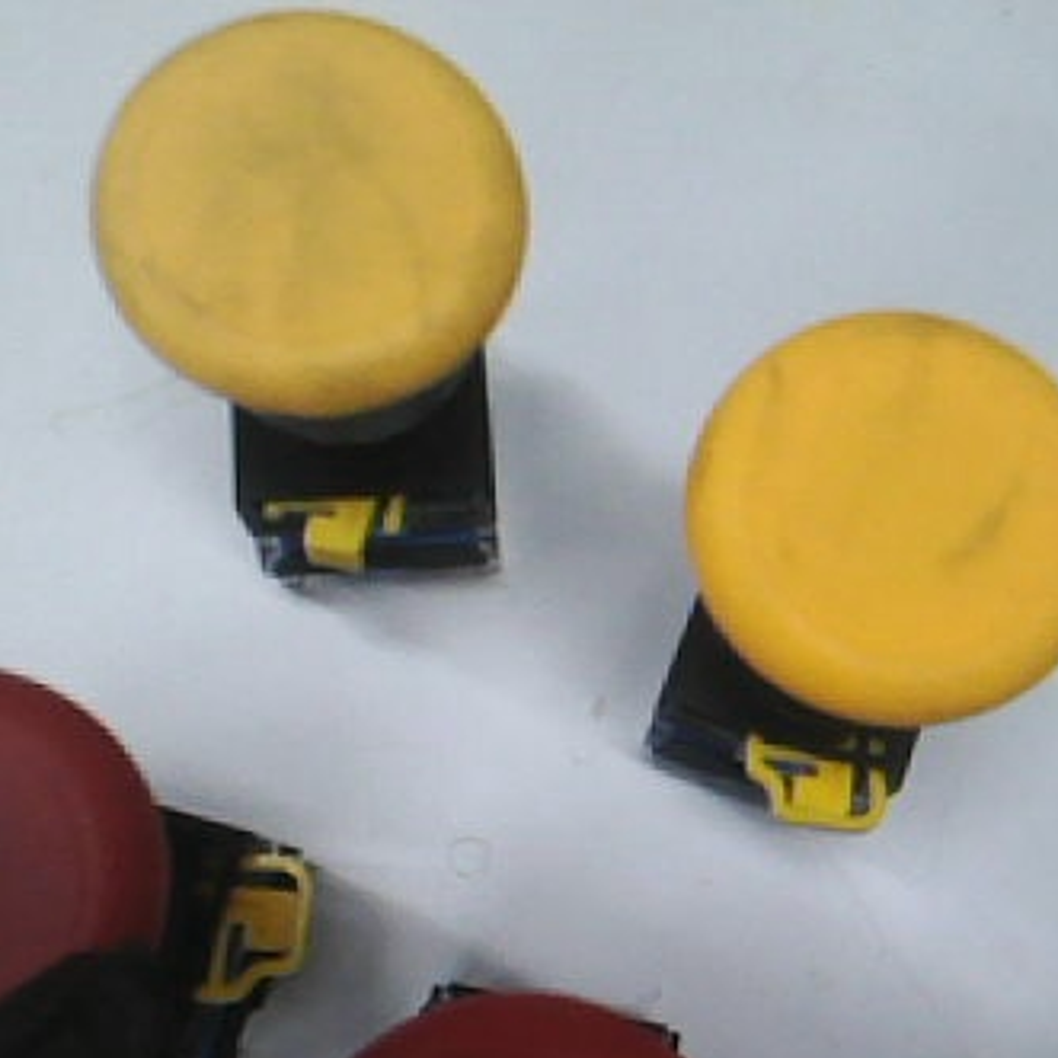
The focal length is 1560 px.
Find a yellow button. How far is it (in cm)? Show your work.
Pixel: (311, 193)
Edges: (97, 214), (525, 214)
Apparent span = 525 - 97 = 428 px
Real span ≈ 3.7 cm
Distance = focal length × real span / apparent span = 1560 × 3.7 / 428 = 13.5 cm
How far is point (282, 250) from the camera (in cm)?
13.6
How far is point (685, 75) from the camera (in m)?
0.23
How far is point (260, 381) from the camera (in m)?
0.14
